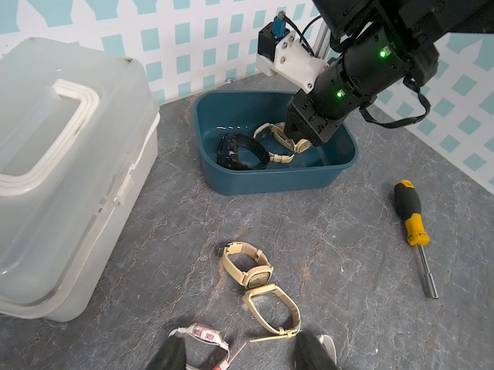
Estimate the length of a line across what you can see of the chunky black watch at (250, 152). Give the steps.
Physical size ≈ 8.9 cm
Opposite edges: (217, 150), (269, 154)
Apparent size = √((269 − 217)² + (154 − 150)²) = 52 px
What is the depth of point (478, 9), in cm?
17.5
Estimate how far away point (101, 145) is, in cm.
23.7
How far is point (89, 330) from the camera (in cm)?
26.0
